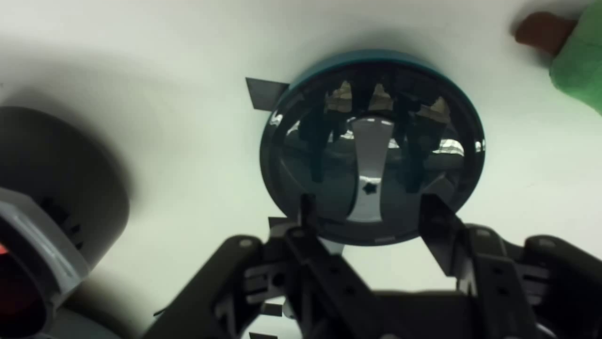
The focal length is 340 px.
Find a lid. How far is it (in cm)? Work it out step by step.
Position in the image: (329, 160)
Edge pixels: (281, 95), (464, 203)
Size in pixels = √((464 − 281)² + (203 − 95)²) = 212 px
Real size ≈ 11.1 cm
Depth = focal length × real size / size in pixels = 340 × 11.1 / 212 = 17.8 cm
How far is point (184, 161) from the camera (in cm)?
22.6
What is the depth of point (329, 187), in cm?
18.6
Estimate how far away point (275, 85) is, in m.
0.190
